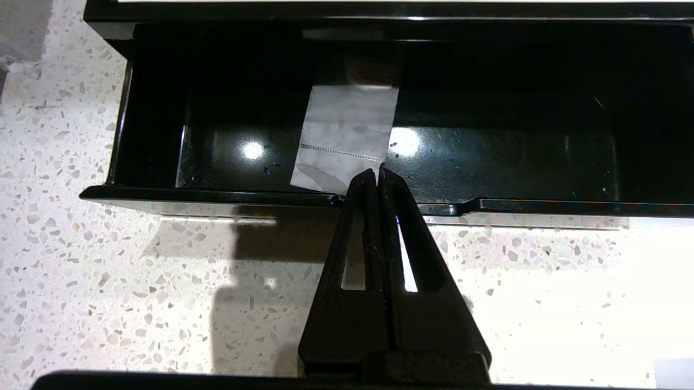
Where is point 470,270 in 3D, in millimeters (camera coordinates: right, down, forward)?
(55, 32, 158)

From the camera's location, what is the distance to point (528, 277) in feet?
0.512

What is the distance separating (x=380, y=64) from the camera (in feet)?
0.463

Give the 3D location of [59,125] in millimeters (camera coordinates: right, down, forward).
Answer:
(-151, -38, 181)

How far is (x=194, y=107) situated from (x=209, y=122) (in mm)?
11

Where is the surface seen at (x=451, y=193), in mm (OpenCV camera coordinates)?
(47, -2, 161)

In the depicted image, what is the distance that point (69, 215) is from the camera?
0.172 m

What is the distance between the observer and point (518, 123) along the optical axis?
164 millimetres

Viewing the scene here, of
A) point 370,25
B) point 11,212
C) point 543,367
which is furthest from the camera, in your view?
point 11,212

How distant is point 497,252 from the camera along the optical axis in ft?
0.521

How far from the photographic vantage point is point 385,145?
157 mm

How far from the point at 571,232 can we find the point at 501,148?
0.161ft

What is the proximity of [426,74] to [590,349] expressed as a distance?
136 mm

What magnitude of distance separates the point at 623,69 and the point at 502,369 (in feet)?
0.432

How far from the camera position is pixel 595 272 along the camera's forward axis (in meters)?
0.155

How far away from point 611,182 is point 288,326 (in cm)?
16.0

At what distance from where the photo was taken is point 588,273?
15.5cm

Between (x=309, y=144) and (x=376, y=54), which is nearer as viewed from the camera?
(x=376, y=54)

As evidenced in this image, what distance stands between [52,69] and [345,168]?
0.564ft

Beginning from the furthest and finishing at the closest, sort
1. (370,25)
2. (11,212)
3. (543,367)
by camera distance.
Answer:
(11,212), (543,367), (370,25)

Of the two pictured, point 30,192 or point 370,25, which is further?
point 30,192

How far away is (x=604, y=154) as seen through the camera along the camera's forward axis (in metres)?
0.162
